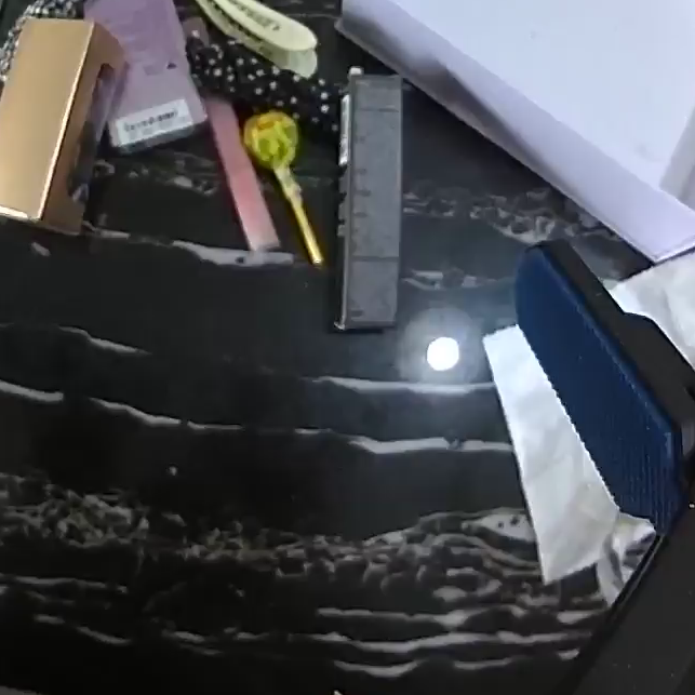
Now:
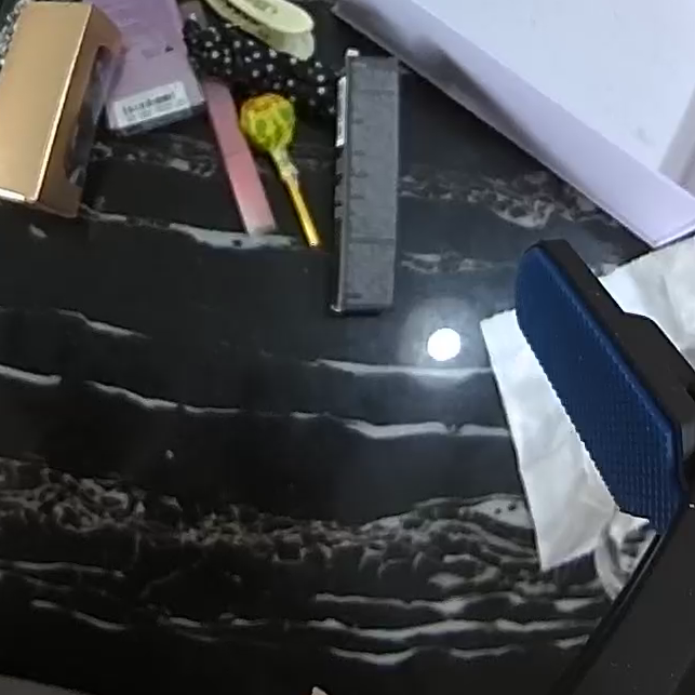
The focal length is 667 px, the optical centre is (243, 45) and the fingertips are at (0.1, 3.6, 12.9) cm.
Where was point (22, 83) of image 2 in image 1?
[24, 100]
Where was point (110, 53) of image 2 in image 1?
[112, 70]
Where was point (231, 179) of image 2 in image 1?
[234, 197]
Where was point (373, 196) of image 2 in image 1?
[376, 213]
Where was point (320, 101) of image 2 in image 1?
[323, 118]
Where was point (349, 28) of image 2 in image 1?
[352, 45]
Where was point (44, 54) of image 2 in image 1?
[47, 71]
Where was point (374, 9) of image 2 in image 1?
[377, 25]
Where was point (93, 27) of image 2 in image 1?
[95, 45]
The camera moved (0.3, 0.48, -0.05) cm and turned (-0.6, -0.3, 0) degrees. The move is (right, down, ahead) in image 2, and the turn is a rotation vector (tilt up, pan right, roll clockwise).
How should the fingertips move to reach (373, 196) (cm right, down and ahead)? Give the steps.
Same point in image 1: (376, 213)
Lens distortion: too large to triangulate
Depth by eye ≈ 28.8 cm
Right of the camera ≈ 5.8 cm
Down from the camera ≈ 6.7 cm
Offset = (right, down, depth) - fingertips = (5.8, 6.7, 28.8) - (0.1, 3.6, 12.9) = (5.7, 3.1, 15.9) cm
Would the fingertips close on that exact spot? no
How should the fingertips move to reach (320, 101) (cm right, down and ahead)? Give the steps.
Same point in image 1: (323, 118)
Lens distortion: small
With the camera's turn undone = (323, 118) rotated by (0.6, 0.3, 0) degrees = (326, 111)
Disparity in y = 111 - 101 = 10 px
Pixels from centre = 111 - 45 = 66 px
Depth = (focal length × move down - pixels from centre × move ahead) / disparity = (667 × 0.48 - 66 × (-0.05)) / 10 = (320.16 - (-3.3)) / 10 = 323.46 / 10 = 32.3 cm
Right of the camera = (x - centre x) × depth / focal length = (320 - 243) × 32.3 / 667 = 3.7 cm
Down from the camera = (y - centre y) × depth / focal length = (101 - 45) × 32.3 / 667 = 2.7 cm
Offset = (right, down, depth) - fingertips = (3.7, 2.7, 32.3) - (0.1, 3.6, 12.9) = (3.6, -0.9, 19.4) cm
Would the fingertips close on that exact spot? no
